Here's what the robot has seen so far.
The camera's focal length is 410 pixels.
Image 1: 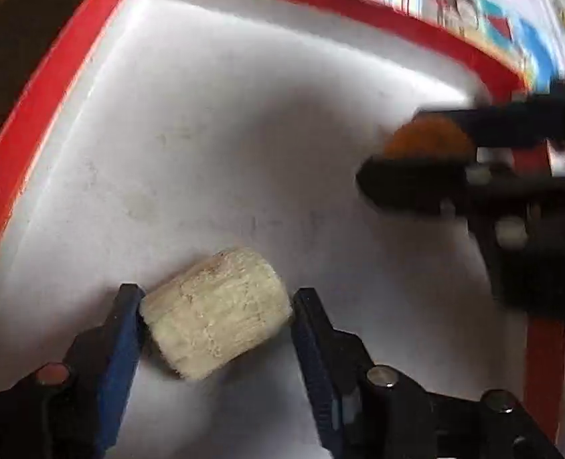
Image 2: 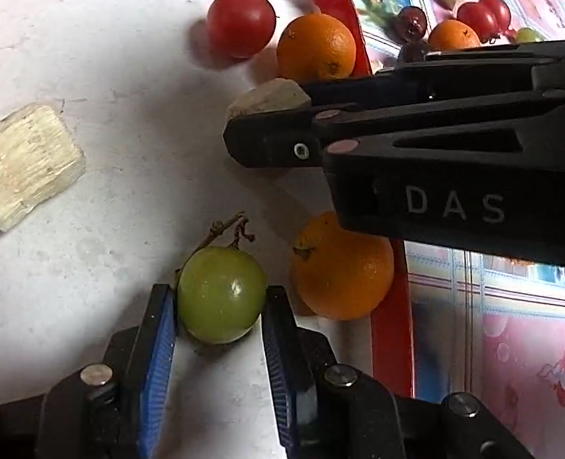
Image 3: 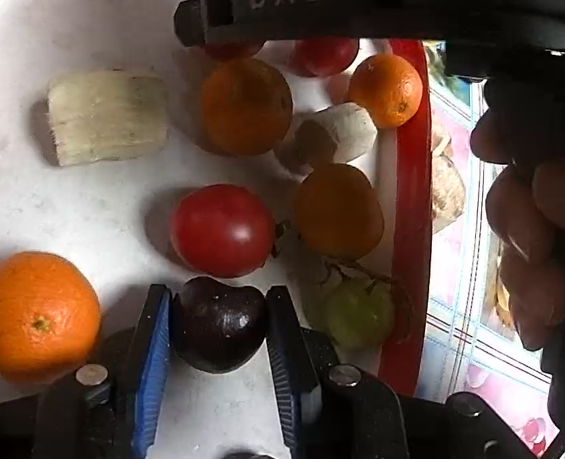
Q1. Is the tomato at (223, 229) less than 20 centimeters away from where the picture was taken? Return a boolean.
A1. True

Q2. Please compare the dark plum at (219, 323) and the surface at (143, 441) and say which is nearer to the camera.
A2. surface at (143, 441)

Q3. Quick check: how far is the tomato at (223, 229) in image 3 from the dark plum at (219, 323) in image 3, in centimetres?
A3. 2.6

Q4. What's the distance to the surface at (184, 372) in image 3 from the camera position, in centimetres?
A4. 12.0

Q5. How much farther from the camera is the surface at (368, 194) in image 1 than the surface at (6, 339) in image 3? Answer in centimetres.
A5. 5.5

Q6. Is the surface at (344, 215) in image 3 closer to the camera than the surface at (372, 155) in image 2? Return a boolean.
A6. False

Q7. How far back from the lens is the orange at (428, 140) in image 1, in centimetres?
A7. 11.9

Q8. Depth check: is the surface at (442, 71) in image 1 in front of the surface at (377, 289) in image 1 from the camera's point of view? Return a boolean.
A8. False

